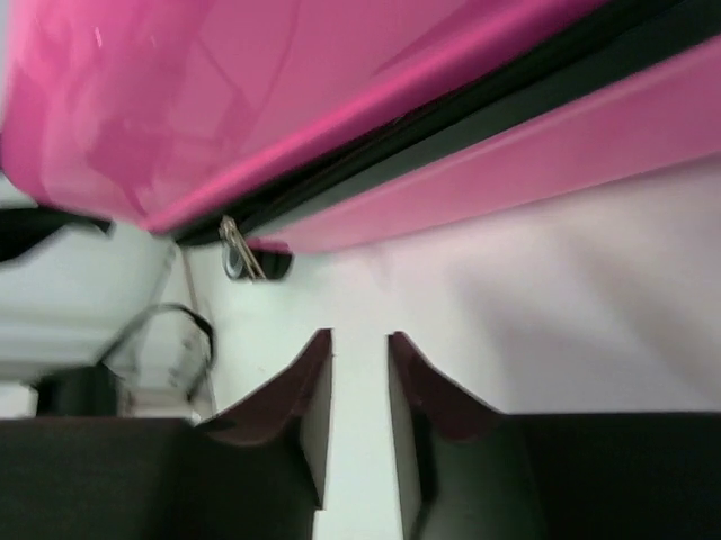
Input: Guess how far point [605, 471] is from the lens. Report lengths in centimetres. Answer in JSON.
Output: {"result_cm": 3.1}
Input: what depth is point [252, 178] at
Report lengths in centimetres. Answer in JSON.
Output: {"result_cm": 20.3}
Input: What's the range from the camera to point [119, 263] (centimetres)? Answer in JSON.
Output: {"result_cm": 77.9}
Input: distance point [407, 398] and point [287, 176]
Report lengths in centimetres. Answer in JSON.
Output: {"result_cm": 13.1}
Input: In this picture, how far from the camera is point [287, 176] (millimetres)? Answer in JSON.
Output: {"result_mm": 196}
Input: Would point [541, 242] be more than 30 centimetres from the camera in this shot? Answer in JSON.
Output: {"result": false}
